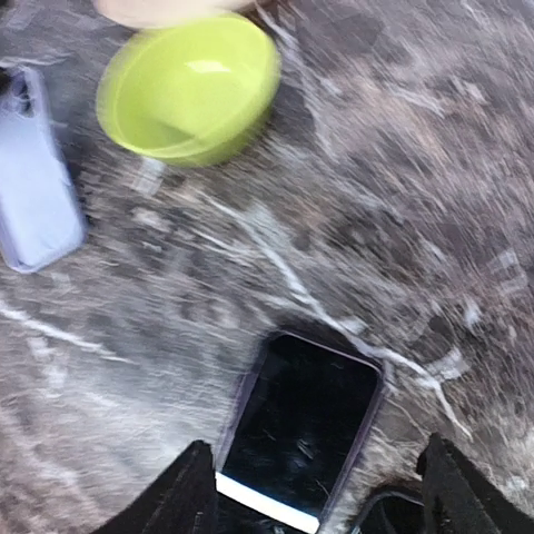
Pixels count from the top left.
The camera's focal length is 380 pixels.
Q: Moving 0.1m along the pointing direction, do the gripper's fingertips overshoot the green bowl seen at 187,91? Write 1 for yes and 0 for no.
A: 0
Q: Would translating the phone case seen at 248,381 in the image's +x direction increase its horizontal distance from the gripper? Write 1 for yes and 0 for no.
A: 0
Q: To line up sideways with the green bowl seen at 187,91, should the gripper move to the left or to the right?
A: Left
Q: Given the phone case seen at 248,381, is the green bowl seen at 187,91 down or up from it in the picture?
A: Up
